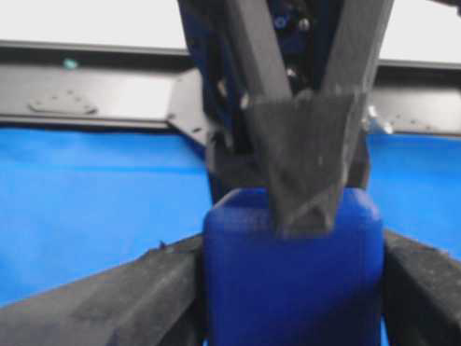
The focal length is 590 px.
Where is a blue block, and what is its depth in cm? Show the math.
Location: (295, 303)
Edges: (206, 279), (379, 279)
Size in pixels = 379 − 206 = 173 px
Actual size ≈ 3.8 cm
Distance = focal length × actual size / size in pixels = 590 × 3.8 / 173 = 13.0 cm
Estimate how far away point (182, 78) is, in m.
0.708
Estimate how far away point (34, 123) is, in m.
0.648
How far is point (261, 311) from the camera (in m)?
0.131
